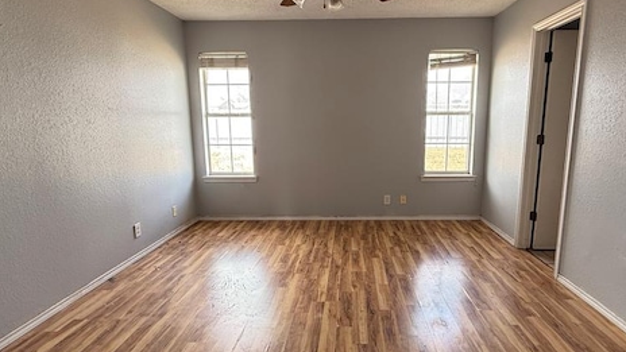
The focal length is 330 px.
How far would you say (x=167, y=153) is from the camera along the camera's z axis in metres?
4.05

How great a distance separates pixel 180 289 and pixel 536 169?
3529mm

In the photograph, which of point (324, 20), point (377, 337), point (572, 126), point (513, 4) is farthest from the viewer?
point (324, 20)

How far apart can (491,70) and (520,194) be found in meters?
1.70

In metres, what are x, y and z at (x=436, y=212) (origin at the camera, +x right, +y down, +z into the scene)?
(1.75, 0.51, 4.43)

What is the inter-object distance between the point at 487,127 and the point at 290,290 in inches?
128

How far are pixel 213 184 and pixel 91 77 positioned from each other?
2117 mm

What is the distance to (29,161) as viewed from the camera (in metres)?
2.36

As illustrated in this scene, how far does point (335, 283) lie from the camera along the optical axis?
2.75m

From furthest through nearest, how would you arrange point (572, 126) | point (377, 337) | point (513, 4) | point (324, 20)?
point (324, 20) → point (513, 4) → point (572, 126) → point (377, 337)

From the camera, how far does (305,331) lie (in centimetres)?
212

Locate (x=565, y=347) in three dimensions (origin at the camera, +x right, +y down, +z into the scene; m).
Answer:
(1.51, 1.02, 1.79)

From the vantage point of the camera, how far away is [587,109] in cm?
227

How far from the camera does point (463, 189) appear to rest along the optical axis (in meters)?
4.32

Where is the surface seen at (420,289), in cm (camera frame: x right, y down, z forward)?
(88, 91, 257)

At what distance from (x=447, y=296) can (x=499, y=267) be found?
0.82 m

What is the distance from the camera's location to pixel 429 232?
392cm

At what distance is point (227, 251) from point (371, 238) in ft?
5.27

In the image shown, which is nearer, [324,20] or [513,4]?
[513,4]

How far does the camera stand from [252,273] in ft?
10.0

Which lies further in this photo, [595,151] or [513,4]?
[513,4]

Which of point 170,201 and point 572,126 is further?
point 170,201

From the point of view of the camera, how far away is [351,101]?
4.33m
